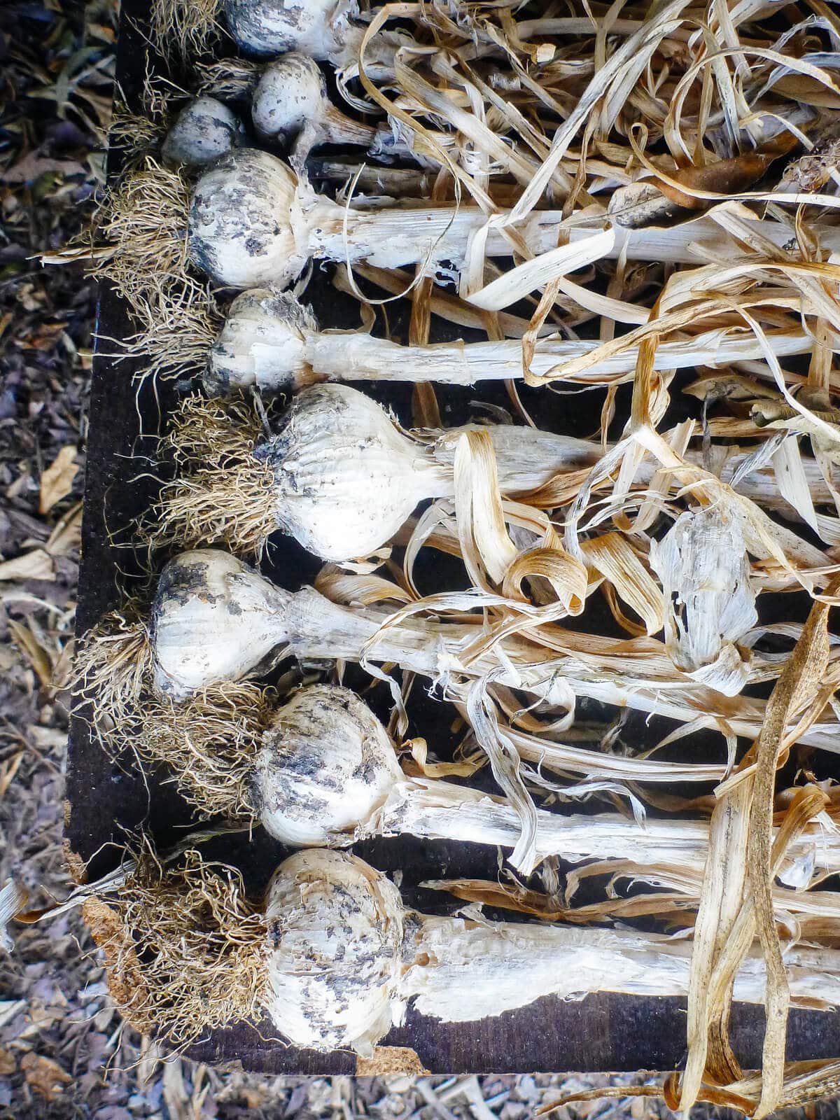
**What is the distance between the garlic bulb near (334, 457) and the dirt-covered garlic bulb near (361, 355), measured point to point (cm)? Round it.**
approx. 4 cm

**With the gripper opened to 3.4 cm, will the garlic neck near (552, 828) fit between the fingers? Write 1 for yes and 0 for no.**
1

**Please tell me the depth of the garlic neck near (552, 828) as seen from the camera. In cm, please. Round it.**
approx. 34 cm

